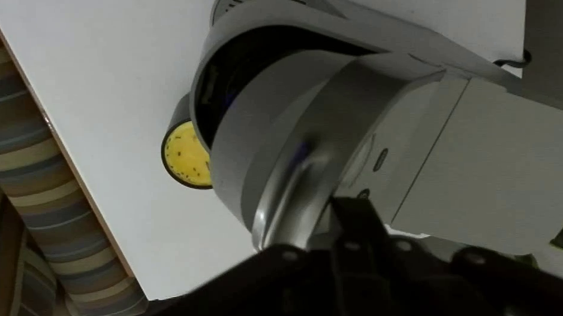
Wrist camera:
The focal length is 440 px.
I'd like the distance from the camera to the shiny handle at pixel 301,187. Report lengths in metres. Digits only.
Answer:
0.176
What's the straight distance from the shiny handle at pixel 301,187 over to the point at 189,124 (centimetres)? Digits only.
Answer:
32.3
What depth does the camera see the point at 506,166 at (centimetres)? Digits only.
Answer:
29.9
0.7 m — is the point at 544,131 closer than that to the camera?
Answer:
Yes.
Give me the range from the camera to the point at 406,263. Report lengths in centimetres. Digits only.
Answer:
11.9
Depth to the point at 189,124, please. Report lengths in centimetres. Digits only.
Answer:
47.7
